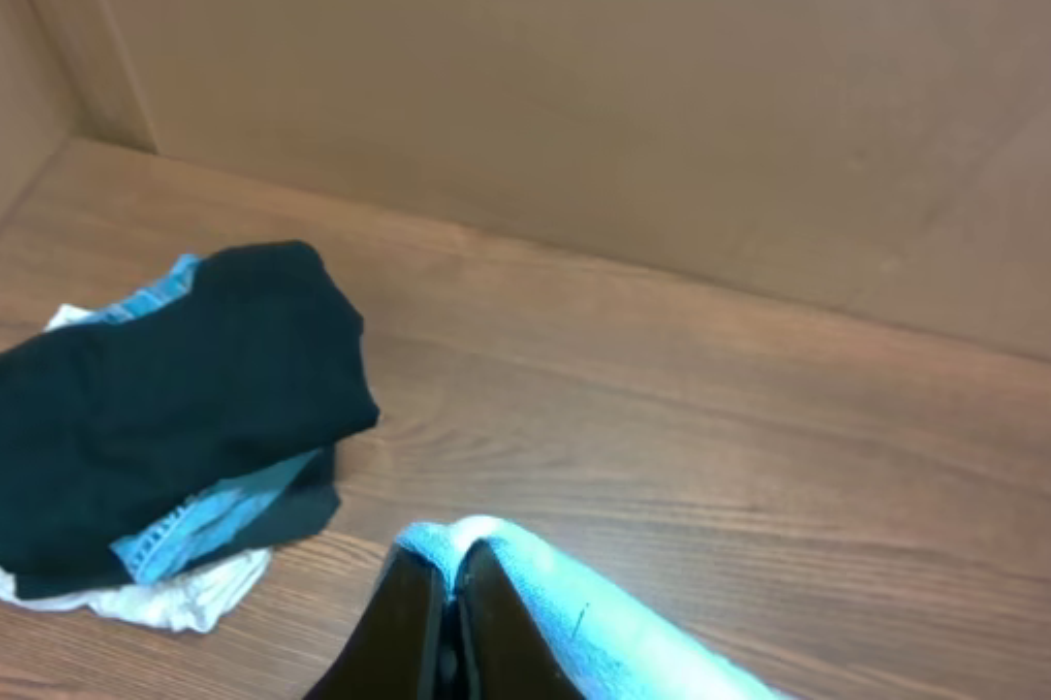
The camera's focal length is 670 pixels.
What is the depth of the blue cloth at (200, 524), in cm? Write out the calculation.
True span ≈ 16.3 cm
Edges: (126, 569), (314, 457)
Apparent span = sqrt((314 - 126)^2 + (569 - 457)^2) = 219 px
Depth = focal length * true span / apparent span = 670 * 16.3 / 219 = 49.9 cm
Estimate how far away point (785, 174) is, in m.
0.63
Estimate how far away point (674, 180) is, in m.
0.66
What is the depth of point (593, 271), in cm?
76.0
